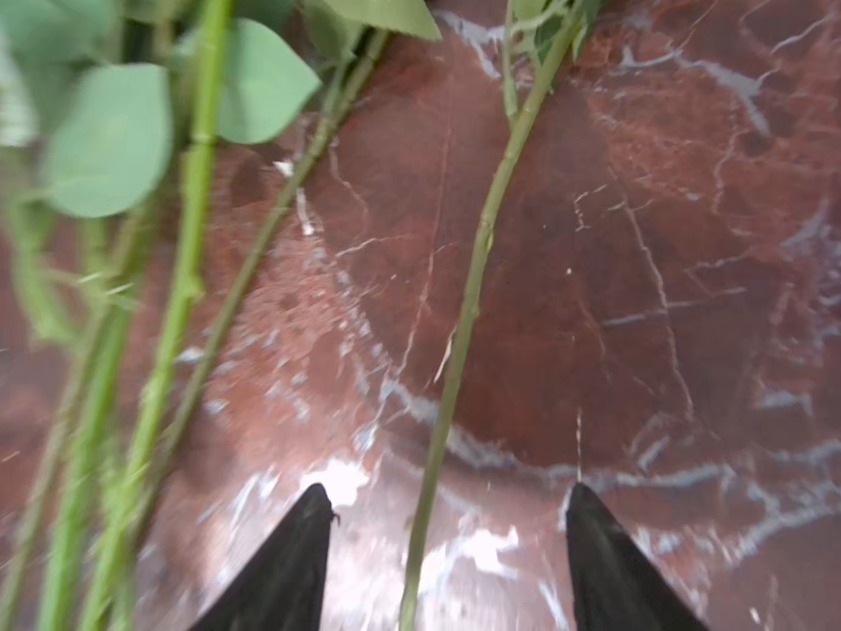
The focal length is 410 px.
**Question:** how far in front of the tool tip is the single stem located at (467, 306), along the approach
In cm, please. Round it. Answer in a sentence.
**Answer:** The remaining forward travel before the fingers are even with the single stem located at (467, 306) is 5 centimetres.

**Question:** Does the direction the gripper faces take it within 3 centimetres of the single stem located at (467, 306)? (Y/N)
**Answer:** Y

